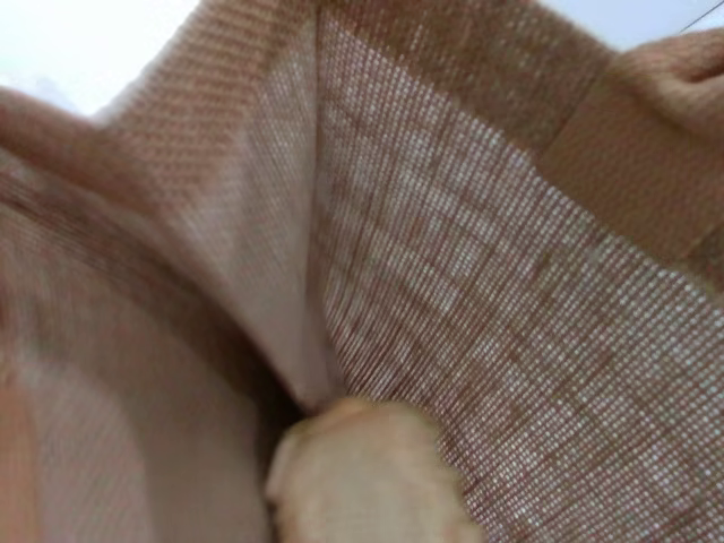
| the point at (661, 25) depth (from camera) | 618 millimeters |
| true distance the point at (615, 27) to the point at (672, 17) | 49 millimeters |
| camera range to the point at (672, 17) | 614 millimeters |
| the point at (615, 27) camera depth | 618 millimeters |
